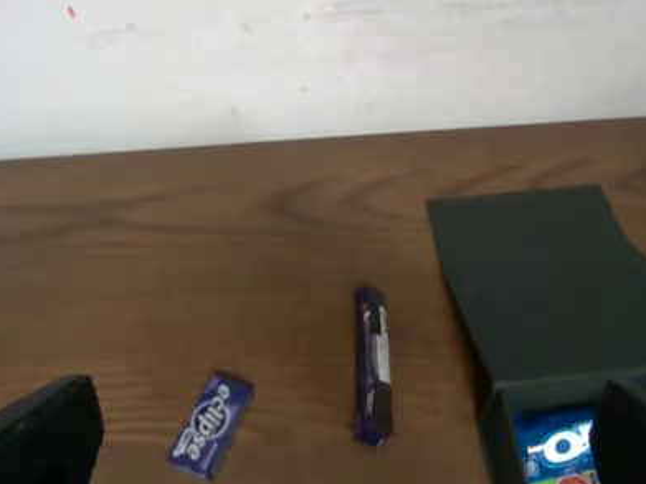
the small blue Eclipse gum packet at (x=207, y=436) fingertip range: 379 mm
